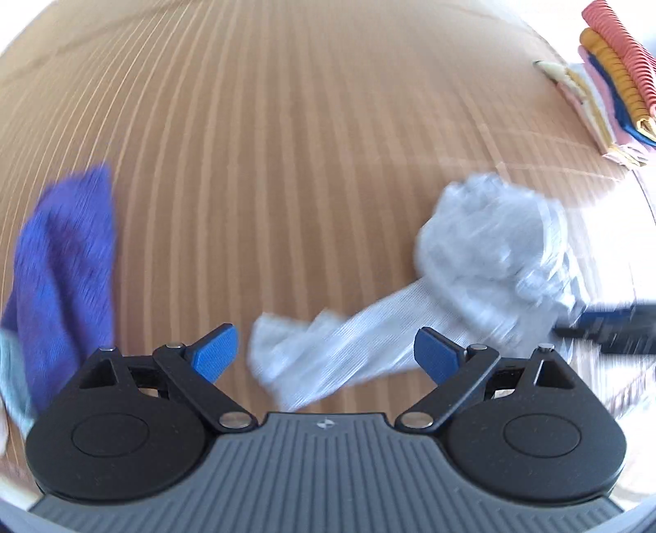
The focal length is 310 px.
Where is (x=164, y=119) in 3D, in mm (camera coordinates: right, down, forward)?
(-202, -189, 309)

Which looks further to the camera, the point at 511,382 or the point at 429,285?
the point at 429,285

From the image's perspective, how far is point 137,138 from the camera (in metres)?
0.298

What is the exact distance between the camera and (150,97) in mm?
325

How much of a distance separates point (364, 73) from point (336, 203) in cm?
21.4

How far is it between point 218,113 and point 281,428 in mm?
355

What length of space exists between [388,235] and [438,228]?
0.049 m

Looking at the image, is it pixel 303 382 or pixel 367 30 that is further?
pixel 367 30

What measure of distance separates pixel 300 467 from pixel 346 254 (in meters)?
0.220

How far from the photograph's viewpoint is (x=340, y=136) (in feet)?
0.986

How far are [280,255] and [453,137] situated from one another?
0.248 m

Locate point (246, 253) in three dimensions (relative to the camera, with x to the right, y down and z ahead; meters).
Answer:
(-0.068, -0.015, 0.254)

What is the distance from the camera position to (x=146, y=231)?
0.847ft

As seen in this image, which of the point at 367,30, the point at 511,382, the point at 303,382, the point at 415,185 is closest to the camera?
the point at 511,382

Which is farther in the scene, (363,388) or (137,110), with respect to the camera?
(137,110)

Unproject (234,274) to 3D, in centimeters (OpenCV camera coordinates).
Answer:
(-7.7, 0.3, 24.9)

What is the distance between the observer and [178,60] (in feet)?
1.171

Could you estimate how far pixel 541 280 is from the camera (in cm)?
25.5

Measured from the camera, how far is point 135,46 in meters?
0.388

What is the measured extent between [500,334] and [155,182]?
37.6 cm

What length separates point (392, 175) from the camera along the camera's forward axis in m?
0.291

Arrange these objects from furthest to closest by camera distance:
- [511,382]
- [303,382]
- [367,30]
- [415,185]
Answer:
[367,30] → [415,185] → [303,382] → [511,382]

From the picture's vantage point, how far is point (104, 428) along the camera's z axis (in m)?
0.051
